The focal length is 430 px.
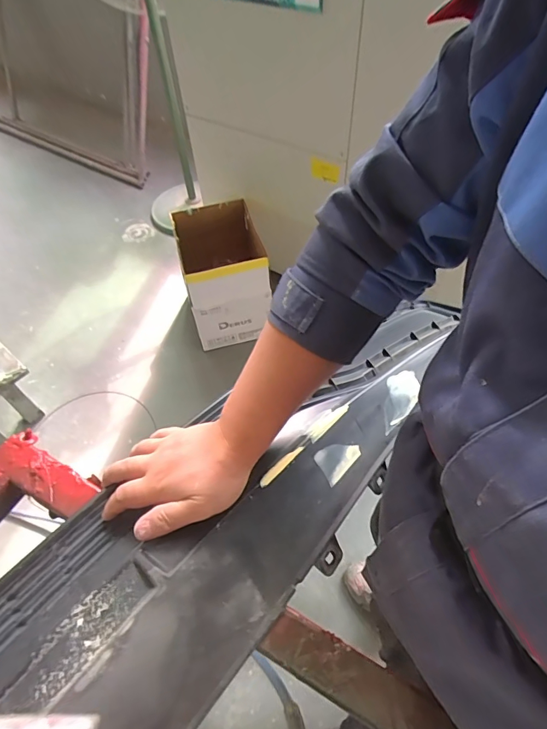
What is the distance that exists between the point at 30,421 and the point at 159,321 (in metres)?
0.573

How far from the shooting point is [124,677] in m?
0.311

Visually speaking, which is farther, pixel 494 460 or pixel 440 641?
pixel 440 641

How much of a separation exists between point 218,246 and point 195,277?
280mm

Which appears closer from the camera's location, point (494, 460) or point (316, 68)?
point (494, 460)

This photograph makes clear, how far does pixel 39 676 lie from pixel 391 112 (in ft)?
3.944

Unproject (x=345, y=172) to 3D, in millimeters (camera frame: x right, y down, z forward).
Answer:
(193, -515, 1153)

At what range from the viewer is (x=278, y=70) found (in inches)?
42.54

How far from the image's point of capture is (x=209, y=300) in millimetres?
1377

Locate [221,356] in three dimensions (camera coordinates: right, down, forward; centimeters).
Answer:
(-19.3, -3.1, 158.9)

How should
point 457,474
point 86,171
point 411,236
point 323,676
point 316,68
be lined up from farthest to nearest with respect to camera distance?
point 86,171 → point 316,68 → point 323,676 → point 411,236 → point 457,474

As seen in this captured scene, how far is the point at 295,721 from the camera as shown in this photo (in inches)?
17.44

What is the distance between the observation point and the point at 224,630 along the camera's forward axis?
1.144 ft

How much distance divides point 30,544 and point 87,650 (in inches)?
38.62

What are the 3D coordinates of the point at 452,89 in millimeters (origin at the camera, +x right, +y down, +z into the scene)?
(98, -151, 236)

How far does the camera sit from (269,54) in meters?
1.051

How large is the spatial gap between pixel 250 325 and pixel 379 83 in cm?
81.0

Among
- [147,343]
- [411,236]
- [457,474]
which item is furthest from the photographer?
[147,343]

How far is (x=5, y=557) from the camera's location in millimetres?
1081

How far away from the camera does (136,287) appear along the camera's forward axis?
1825mm

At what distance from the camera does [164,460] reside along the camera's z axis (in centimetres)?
38.9

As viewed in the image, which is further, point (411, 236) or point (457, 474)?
point (411, 236)

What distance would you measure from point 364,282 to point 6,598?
401 millimetres
